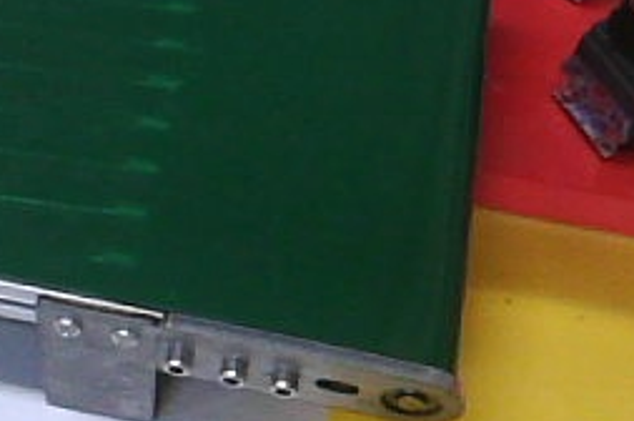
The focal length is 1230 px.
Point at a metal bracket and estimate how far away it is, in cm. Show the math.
Pixel: (96, 344)
Edges: (42, 352), (154, 366)
Size in the image = sqrt((154 - 42)^2 + (366 - 352)^2) = 113 px
Physical size ≈ 3.3 cm
Distance = focal length * physical size / size in the image = 1230 * 3.3 / 113 = 35.9 cm
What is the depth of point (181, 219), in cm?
33.4
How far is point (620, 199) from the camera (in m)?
0.393
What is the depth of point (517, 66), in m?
0.454
